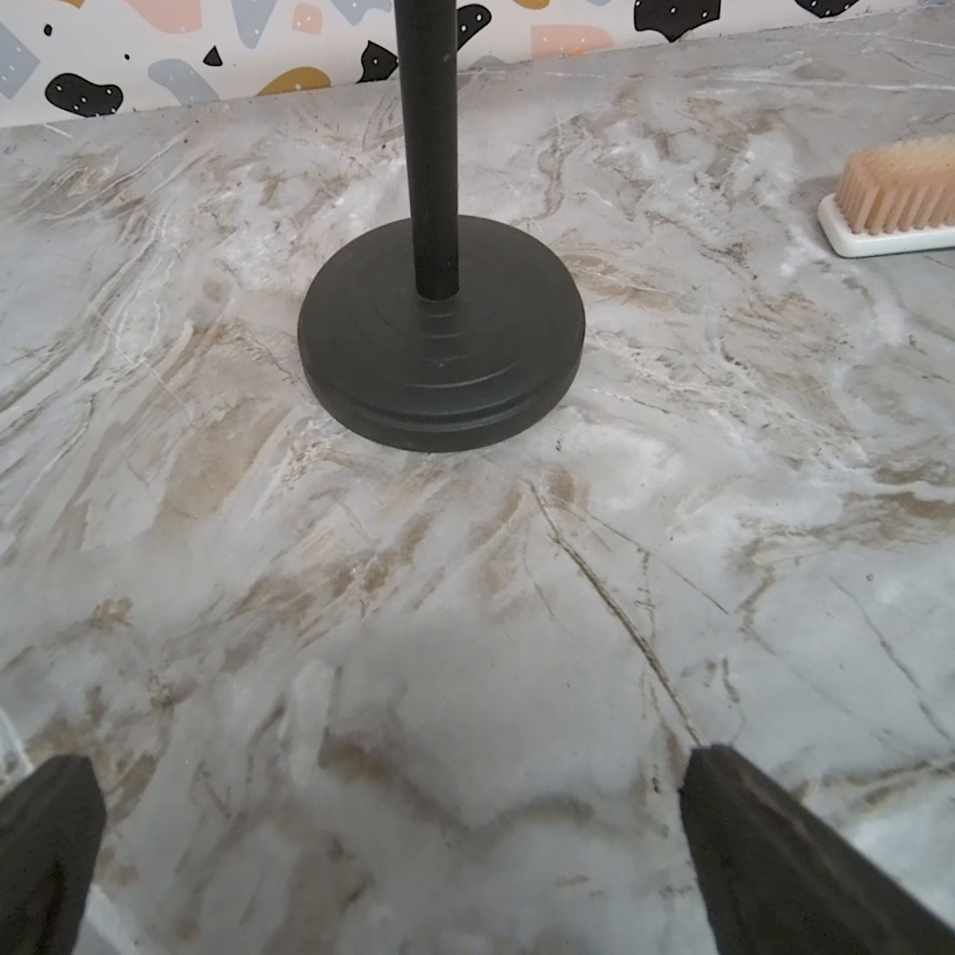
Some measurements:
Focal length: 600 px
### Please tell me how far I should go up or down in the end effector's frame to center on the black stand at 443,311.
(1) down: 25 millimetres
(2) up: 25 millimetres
2

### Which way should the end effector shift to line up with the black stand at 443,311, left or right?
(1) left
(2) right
2

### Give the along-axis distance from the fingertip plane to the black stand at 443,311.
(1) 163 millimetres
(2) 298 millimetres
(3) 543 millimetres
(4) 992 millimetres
1

